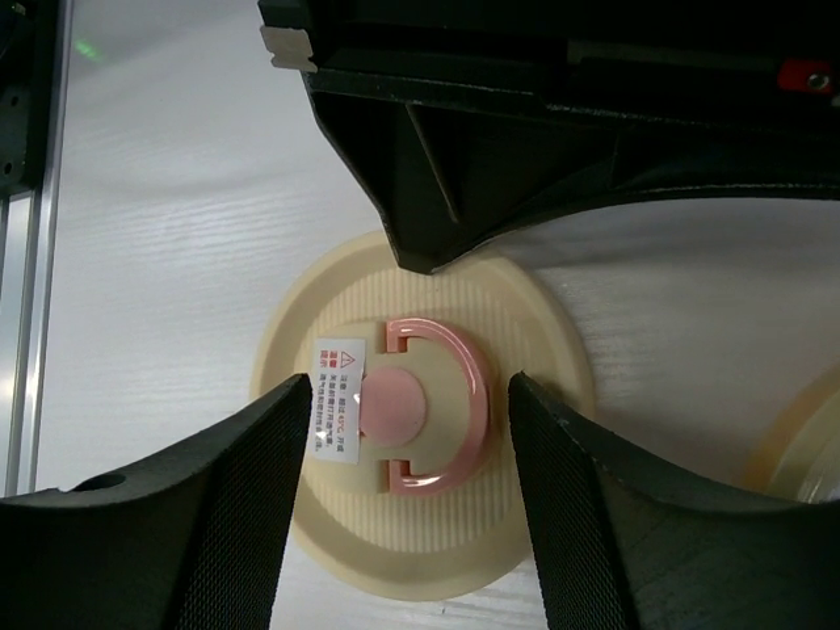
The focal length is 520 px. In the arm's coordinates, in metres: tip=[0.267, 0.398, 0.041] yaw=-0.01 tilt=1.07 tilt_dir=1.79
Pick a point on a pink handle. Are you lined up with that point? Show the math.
Pink handle: pixel (479, 404)
Where the gripper would land if lowered straight down: (412, 389)
Offset right in the picture ≈ 0.021 m
Offset up in the picture ≈ -0.004 m
Picture right, in the arm's axes = (cos(yaw), sin(yaw)) = (cos(-0.01), sin(-0.01)) = (1.000, -0.010)
Picture up, in the arm's axes = (-sin(yaw), cos(yaw)) = (0.010, 1.000)
Move = offset right × picture right + offset up × picture up = 0.021 × (1.000, -0.010) + (-0.004) × (0.010, 1.000) = (0.021, -0.004) m
Target = tip + move = (0.267, 0.398) + (0.021, -0.004) = (0.288, 0.394) m
Distance to move = √(0.021² + (-0.004)²) = 0.021 m
Lined up (within 0.02 m)? 0.021 ≥ 0.02, so no
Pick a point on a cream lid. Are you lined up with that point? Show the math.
Cream lid: pixel (525, 330)
Where the gripper would land if lowered straight down: (412, 389)
Offset right in the picture ≈ 0.033 m
Offset up in the picture ≈ 0.016 m
Picture right, in the arm's axes = (cos(yaw), sin(yaw)) = (cos(-0.01), sin(-0.01)) = (1.000, -0.010)
Picture up, in the arm's axes = (-sin(yaw), cos(yaw)) = (0.010, 1.000)
Move = offset right × picture right + offset up × picture up = 0.033 × (1.000, -0.010) + 0.016 × (0.010, 1.000) = (0.033, 0.016) m
Target = tip + move = (0.267, 0.398) + (0.033, 0.016) = (0.300, 0.414) m
Distance to move = √(0.033² + 0.016²) = 0.037 m
Lined up (within 0.02 m)? 0.037 ≥ 0.02, so no
